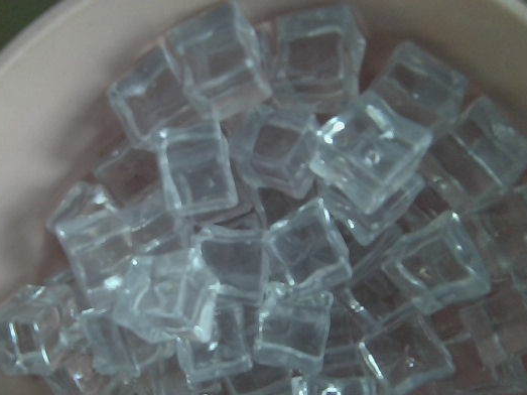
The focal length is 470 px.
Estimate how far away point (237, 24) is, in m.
0.126
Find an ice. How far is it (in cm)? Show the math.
Position in the image: (215, 44)
Edges: (182, 73), (258, 50)
Size in the image = √((258 - 182)² + (73 - 50)²) = 79 px
Actual size ≈ 2.2 cm
Distance from the camera = focal length × actual size / size in the image = 470 × 2.2 / 79 = 13.1 cm
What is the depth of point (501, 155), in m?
0.136
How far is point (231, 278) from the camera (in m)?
0.149
